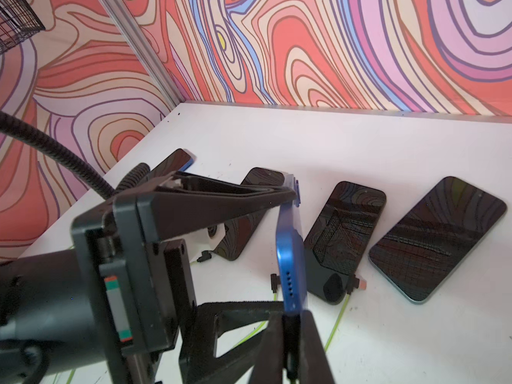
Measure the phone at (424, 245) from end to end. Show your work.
Real size ≈ 15.1 cm
Opposite edges: (391, 281), (478, 188)
Size in pixels = √((478 - 391)² + (281 - 188)²) = 127 px
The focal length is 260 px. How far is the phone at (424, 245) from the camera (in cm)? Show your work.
Distance from the camera = focal length × real size / size in pixels = 260 × 15.1 / 127 = 30.9 cm
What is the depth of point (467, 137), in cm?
36.8
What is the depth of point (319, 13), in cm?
42.8
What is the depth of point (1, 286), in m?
0.120
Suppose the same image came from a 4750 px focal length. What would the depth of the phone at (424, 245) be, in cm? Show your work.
Distance from the camera = focal length × real size / size in pixels = 4750 × 15.1 / 127 = 564.8 cm
